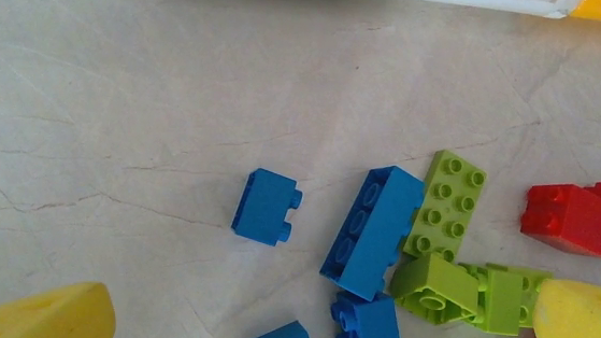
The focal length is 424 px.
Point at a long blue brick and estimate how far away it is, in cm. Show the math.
Location: (372, 230)
Endpoints: (346, 290), (404, 172)
Apparent size = √((404 − 346)² + (290 − 172)²) = 131 px
Real size ≈ 6.3 cm
Distance from the camera = focal length × real size / apparent size = 424 × 6.3 / 131 = 20.4 cm
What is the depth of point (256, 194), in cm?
19.0
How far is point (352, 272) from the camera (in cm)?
19.7
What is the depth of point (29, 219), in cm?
19.1
